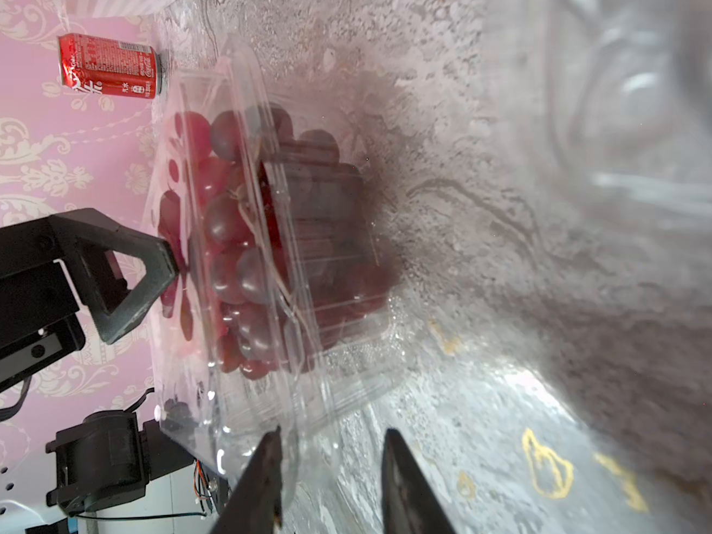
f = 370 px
How far are you from the container located at x=255, y=207? Measure from the fingertips.

0.073m from the fingertips.

